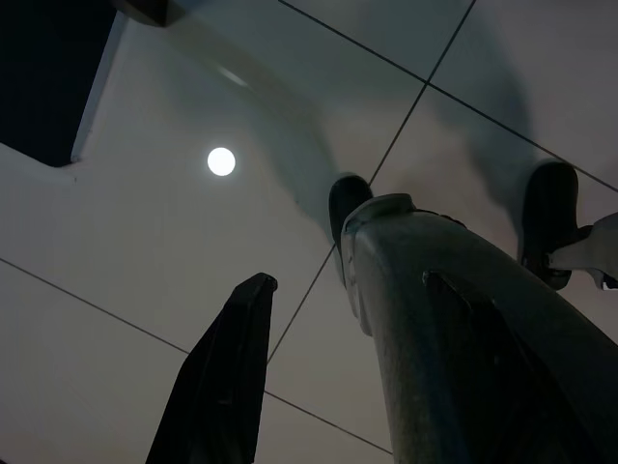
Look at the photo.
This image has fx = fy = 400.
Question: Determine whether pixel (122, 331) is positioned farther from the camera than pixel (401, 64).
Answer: yes

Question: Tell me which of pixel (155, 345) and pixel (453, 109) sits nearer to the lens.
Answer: pixel (453, 109)

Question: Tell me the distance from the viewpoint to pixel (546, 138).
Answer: 55.2 cm

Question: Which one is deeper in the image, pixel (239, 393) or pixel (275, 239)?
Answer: pixel (275, 239)

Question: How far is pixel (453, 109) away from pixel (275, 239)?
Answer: 31.5 cm

